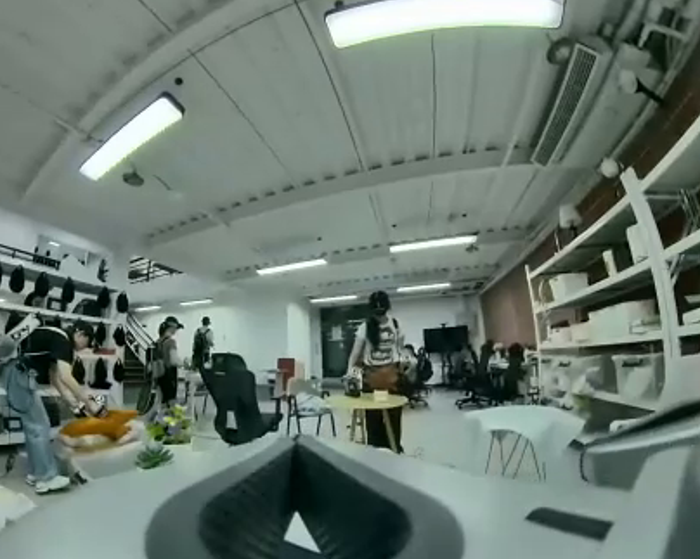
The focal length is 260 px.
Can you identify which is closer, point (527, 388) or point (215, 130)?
point (215, 130)

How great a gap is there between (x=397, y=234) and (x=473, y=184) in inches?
59.46

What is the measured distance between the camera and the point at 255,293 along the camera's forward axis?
5.14 metres

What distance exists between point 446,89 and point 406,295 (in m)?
4.77

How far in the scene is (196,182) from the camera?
2584 millimetres

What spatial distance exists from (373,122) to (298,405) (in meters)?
2.85

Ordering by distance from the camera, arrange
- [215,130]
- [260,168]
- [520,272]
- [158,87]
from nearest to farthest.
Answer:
[158,87]
[215,130]
[260,168]
[520,272]

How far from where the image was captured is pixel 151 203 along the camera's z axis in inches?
106.93

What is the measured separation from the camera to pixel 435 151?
265.2 centimetres

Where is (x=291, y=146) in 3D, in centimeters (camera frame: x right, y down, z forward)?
(-51.2, -129.9, 239.1)

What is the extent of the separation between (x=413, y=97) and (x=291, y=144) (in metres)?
1.14

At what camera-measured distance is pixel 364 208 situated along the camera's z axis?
3.61 metres

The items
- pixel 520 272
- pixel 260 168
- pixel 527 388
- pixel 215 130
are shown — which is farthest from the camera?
pixel 520 272

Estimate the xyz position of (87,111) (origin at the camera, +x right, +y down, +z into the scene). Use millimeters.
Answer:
(-1819, -1356, 1194)

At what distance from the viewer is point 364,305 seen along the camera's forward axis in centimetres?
544.1

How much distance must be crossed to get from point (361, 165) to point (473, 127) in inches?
45.84

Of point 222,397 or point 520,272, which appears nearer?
point 222,397

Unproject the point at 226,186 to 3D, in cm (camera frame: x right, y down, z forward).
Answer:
(-137.8, -112.1, 275.6)

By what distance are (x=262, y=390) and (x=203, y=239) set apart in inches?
121.85

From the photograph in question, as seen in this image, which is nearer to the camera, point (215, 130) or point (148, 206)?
point (215, 130)

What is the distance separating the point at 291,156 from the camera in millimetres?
2521

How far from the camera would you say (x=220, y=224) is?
3.17 meters

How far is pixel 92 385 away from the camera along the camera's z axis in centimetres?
197.0
